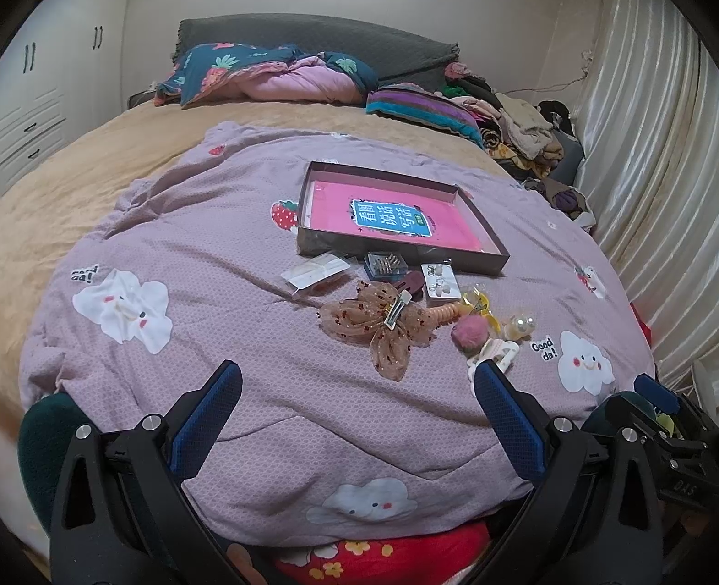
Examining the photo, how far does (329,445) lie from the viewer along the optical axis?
19.7 centimetres

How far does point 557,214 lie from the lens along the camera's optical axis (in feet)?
2.287

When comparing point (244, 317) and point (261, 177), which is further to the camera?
point (261, 177)

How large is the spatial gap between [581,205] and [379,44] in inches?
70.10

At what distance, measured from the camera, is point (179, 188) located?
0.356 meters

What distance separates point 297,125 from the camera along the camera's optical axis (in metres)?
0.776

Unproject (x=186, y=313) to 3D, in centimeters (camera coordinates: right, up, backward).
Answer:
(-17.3, -2.2, -24.3)

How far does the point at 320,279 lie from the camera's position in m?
0.287

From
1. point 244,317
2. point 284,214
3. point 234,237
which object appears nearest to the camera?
point 244,317

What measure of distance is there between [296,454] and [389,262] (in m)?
0.229

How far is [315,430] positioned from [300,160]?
504mm

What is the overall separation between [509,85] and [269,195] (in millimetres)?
2478

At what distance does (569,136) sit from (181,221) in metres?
2.389

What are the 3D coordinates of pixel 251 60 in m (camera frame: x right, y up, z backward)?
(-0.488, 1.050, -0.887)

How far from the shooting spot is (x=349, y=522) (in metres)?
0.194

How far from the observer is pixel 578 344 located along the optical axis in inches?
12.88

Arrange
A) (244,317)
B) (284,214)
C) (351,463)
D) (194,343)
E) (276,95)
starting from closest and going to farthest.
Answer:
1. (351,463)
2. (194,343)
3. (244,317)
4. (284,214)
5. (276,95)

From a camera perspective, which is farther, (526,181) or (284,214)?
(526,181)

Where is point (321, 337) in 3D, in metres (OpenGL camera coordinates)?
(-0.036, -0.042, -0.260)

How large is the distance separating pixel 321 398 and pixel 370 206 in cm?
33.2

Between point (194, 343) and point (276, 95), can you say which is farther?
point (276, 95)

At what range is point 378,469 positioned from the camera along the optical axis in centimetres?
20.4

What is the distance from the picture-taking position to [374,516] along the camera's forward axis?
20.1cm
